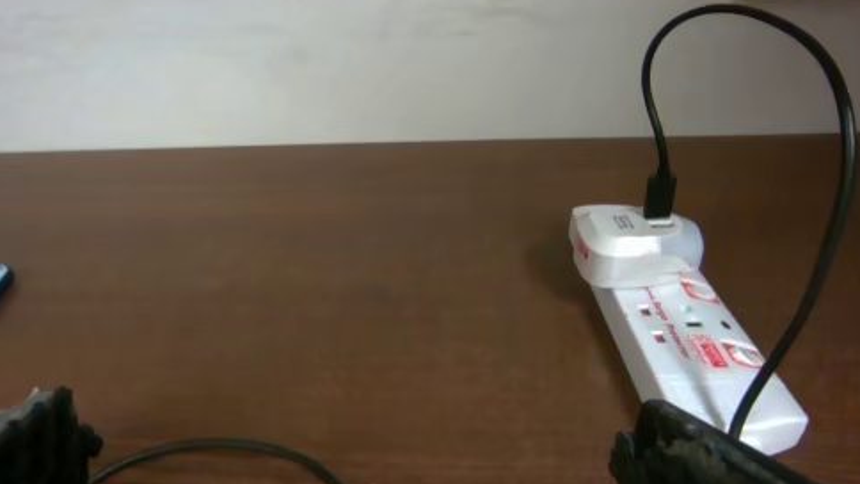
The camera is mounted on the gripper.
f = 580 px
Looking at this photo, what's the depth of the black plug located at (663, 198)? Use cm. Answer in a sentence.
From the viewpoint of this photo, the black plug located at (663, 198) is 34.7 centimetres away.

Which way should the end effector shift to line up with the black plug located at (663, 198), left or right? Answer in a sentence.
From the hand's current position, the black plug located at (663, 198) is to the right.

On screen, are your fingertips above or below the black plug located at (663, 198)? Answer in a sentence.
The fingertips appear below the black plug located at (663, 198) in the image.

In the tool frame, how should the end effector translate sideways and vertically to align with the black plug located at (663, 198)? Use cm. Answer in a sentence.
To line the gripper up with the black plug located at (663, 198) in its own frame, it should move 18.2 centimetres right and 6.6 centimetres down.

